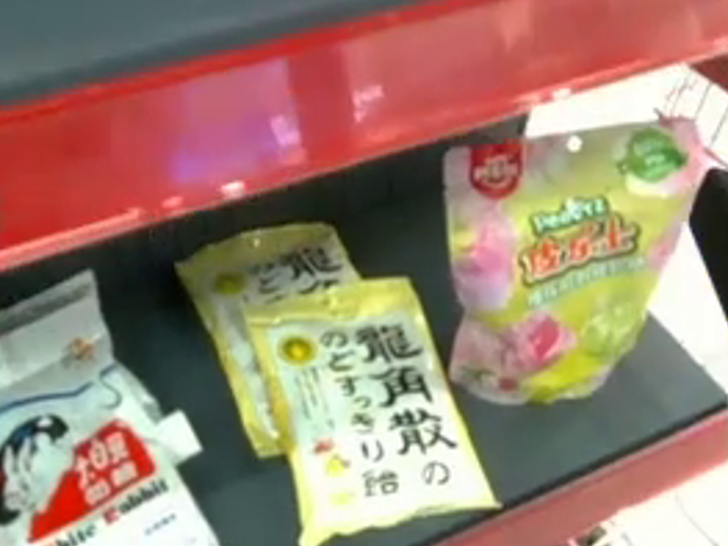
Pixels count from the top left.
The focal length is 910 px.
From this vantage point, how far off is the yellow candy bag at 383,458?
Around 60.1 centimetres.
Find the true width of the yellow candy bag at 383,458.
Around 11.9 centimetres.
